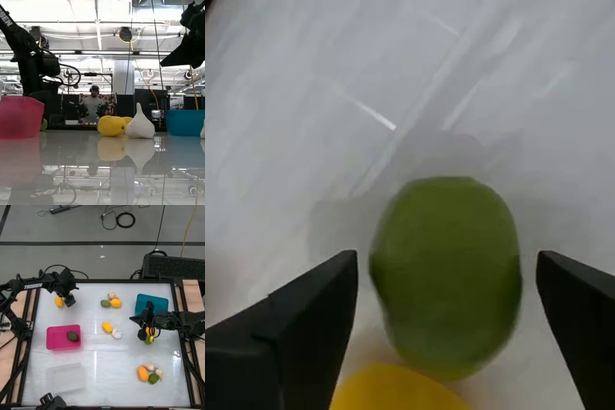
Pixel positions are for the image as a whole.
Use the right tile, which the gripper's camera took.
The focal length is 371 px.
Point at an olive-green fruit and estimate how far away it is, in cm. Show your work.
Location: (447, 284)
Edge pixels: (374, 286), (520, 270)
Size in the image = sqrt((520 - 374)^2 + (286 - 270)^2) = 147 px
True size ≈ 3.9 cm
Distance = focal length * true size / size in the image = 371 * 3.9 / 147 = 9.8 cm
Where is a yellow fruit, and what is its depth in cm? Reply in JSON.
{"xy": [397, 390], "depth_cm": 12.5}
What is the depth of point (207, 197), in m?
0.136
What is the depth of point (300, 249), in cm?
13.6
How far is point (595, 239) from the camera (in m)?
0.130
